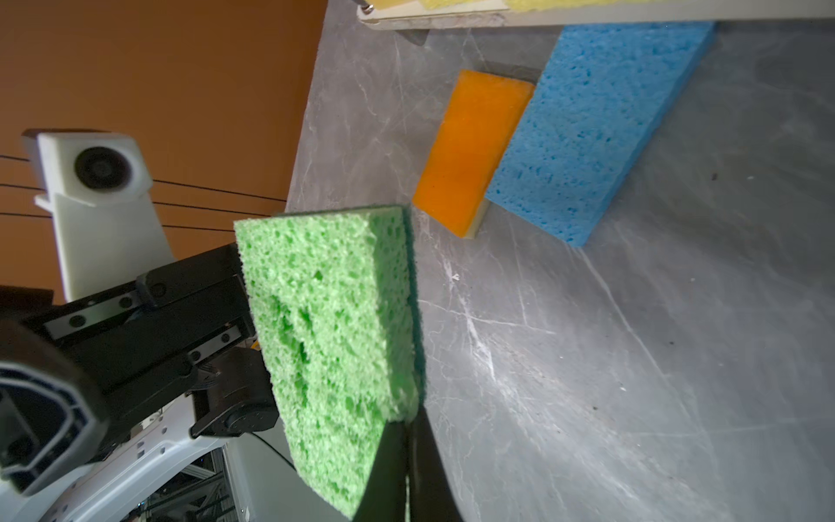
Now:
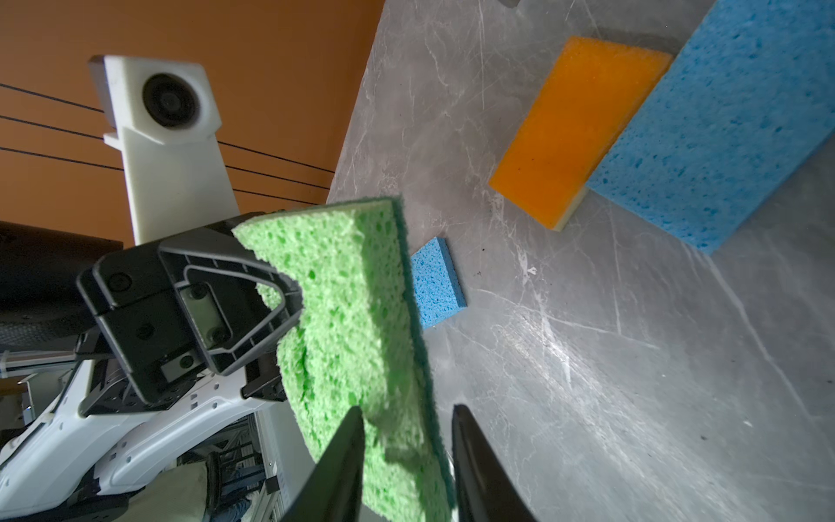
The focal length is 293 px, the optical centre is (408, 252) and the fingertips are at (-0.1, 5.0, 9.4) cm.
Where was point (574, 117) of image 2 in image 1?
[470, 138]
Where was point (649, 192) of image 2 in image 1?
[530, 198]
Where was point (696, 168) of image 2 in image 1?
[559, 176]
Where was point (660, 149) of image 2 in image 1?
[534, 161]
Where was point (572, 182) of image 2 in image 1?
[474, 194]
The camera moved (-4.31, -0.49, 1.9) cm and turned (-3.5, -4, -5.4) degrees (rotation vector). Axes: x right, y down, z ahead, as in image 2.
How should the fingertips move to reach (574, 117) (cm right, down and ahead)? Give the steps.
Match in image 1: (470, 138)
Lens distortion: small
Corrected for the turn = (470, 138) rotated by (3.5, 4, 5.4) degrees = (506, 122)
Disparity in x = 506 - 574 = -68 px
Pixels from centre = 506 - 408 = 98 px
Depth = (focal length * move right - pixels from centre * move ahead) / disparity = (293 * (-4.31) - 98 * 1.9) / (-68) = (-1262.83 - 186.2) / (-68) = -1449.03 / (-68) = 21.3 cm
Right of the camera ≈ 12.2 cm
Down from the camera ≈ -9.2 cm
From the fingertips = (right, down, depth) - fingertips = (12.2, -9.2, 21.3) - (-0.1, 5.0, 9.4) = (12.3, -14.2, 11.9) cm
Is that point where the fingertips would close? no
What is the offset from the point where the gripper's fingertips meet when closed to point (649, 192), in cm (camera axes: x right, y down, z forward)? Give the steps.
Match in image 1: (530, 198)
Lens distortion: small
Corrected for the turn = (530, 198) rotated by (3.5, 4, 5.4) degrees = (562, 190)
Disparity in x = 562 - 649 = -87 px
Pixels from centre = 562 - 408 = 154 px
Depth = (focal length * move right - pixels from centre * move ahead) / disparity = (293 * (-4.31) - 154 * 1.9) / (-87) = (-1262.83 - 292.6) / (-87) = -1555.43 / (-87) = 17.9 cm
Right of the camera ≈ 14.9 cm
Down from the camera ≈ -3.4 cm
From the fingertips = (right, down, depth) - fingertips = (14.9, -3.4, 17.9) - (-0.1, 5.0, 9.4) = (15.0, -8.4, 8.5) cm
Is that point where the fingertips would close? no
